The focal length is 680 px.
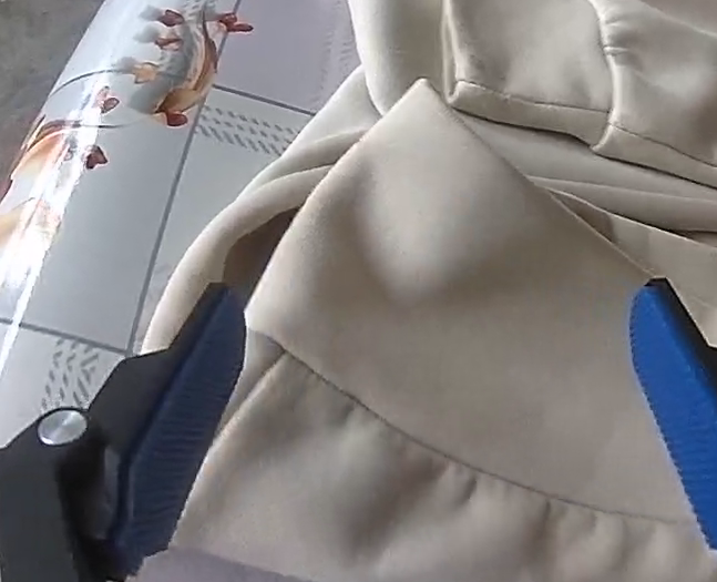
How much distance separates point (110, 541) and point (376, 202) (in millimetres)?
130

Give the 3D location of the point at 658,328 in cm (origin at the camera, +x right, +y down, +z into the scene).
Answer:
(4.7, 0.8, 10.1)

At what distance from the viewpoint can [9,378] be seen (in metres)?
0.17

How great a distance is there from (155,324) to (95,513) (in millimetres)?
102

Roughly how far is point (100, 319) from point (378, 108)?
0.355 feet

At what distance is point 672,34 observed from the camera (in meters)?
0.25

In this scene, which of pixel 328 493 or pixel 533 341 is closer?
pixel 328 493

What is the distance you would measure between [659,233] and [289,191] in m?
0.14

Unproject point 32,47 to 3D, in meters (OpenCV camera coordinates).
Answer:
(-0.438, -0.292, 0.783)

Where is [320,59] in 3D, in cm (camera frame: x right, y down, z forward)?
(-1.5, -8.5, 24.1)

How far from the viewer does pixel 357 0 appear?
240 millimetres

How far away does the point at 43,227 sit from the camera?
194mm

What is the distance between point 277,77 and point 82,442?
0.18 meters

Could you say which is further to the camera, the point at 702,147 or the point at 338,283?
the point at 702,147

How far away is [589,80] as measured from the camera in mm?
240

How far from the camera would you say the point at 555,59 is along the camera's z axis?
0.24m

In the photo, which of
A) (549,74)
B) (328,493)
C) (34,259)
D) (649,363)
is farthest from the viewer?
(549,74)

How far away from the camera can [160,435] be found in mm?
85

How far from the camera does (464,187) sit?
187 mm

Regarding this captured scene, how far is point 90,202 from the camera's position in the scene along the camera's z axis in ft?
0.65

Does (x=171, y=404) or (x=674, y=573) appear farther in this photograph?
(x=674, y=573)

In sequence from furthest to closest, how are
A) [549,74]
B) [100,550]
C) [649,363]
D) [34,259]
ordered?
1. [549,74]
2. [34,259]
3. [649,363]
4. [100,550]

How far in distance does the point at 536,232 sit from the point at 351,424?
0.08m
